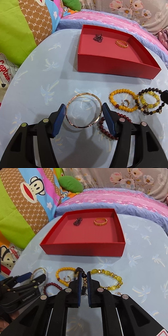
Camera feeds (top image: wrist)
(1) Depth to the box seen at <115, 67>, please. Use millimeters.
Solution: roughly 160 millimeters
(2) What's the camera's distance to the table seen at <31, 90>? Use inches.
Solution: roughly 5.7 inches
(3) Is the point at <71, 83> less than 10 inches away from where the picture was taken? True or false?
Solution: true
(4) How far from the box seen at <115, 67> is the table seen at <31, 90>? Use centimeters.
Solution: roughly 18.8 centimeters
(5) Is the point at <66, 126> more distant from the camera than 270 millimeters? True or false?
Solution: false
